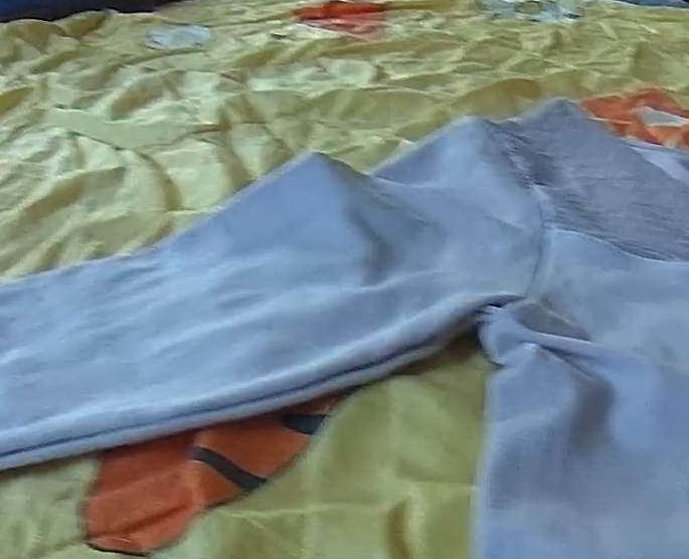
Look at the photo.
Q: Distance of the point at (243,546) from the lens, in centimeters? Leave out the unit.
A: 17.4
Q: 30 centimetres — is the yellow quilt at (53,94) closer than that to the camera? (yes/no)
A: No
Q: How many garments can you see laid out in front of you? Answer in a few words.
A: Just one
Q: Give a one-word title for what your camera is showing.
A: Laundry
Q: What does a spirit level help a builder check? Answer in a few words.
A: Whether a surface is level
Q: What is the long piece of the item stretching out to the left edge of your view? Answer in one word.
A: Sleeve
